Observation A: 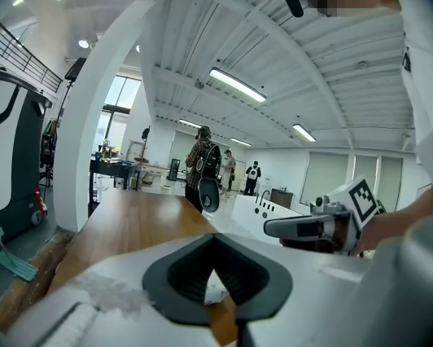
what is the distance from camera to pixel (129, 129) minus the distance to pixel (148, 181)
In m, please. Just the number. 0.86
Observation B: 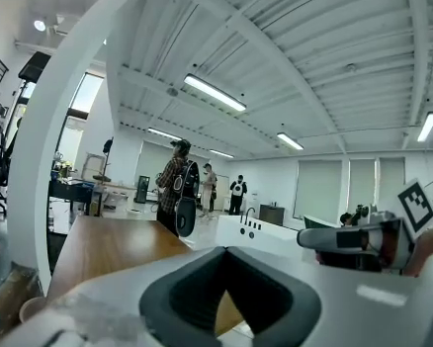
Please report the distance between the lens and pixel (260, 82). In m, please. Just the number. 2.18
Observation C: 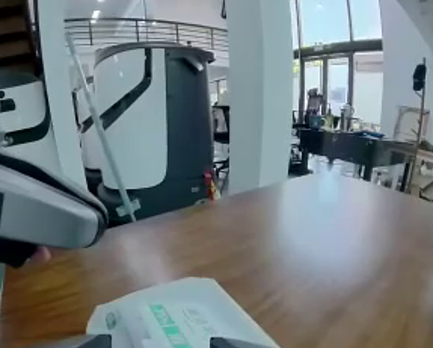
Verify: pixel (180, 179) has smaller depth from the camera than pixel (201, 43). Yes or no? Yes
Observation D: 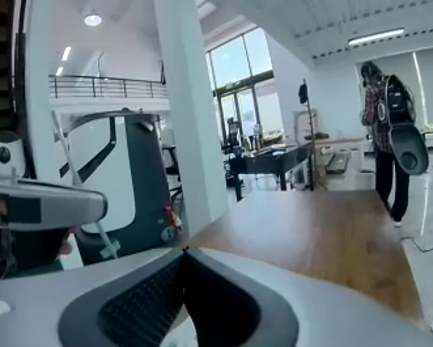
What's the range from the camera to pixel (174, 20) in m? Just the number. 1.06
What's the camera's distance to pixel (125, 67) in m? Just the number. 6.05
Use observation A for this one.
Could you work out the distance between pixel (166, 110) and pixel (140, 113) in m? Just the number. 2.05
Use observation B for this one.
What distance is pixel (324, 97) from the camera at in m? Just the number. 2.08
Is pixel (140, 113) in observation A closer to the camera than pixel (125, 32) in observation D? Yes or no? Yes
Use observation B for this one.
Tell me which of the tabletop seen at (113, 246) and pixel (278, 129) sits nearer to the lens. tabletop seen at (113, 246)
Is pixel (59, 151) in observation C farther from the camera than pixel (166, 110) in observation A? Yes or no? No
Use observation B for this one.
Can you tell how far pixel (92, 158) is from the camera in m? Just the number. 4.57
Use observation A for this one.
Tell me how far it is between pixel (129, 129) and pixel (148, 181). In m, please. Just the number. 3.01
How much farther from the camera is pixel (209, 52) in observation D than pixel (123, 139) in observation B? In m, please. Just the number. 2.03
